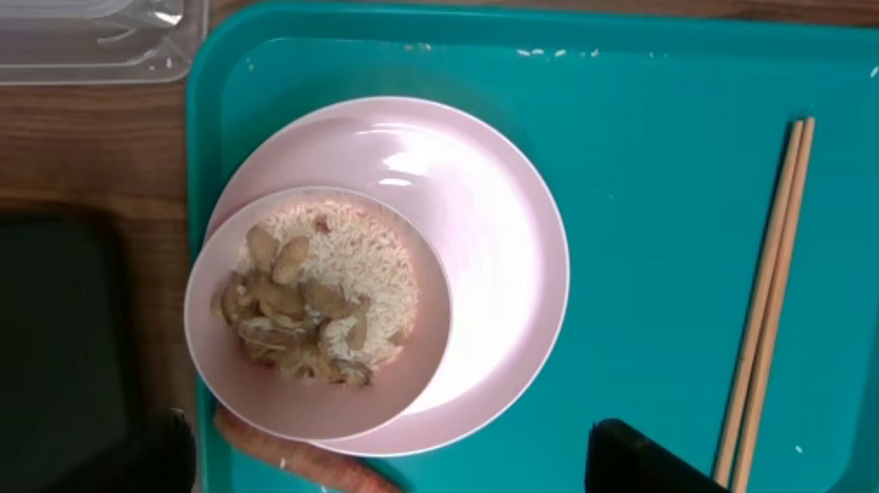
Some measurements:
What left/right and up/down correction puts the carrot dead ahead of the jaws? left 3.4 cm, down 16.5 cm
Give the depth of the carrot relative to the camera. roughly 29.6 cm
